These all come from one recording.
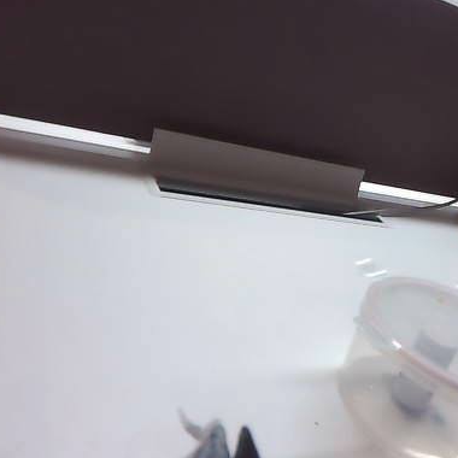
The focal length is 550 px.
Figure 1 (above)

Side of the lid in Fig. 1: right.
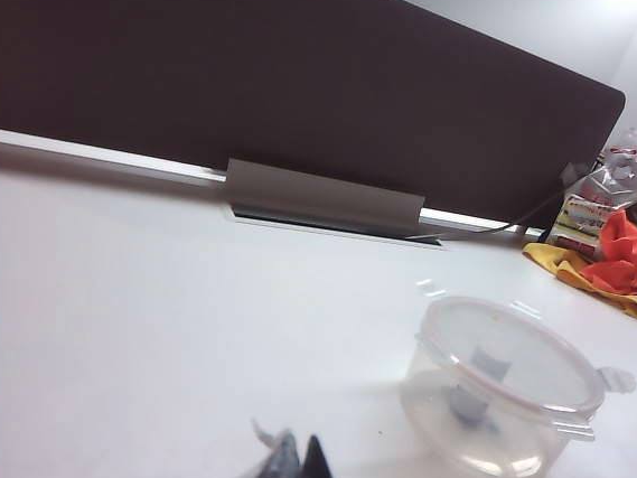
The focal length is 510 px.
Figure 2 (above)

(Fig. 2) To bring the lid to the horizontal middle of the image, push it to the left.
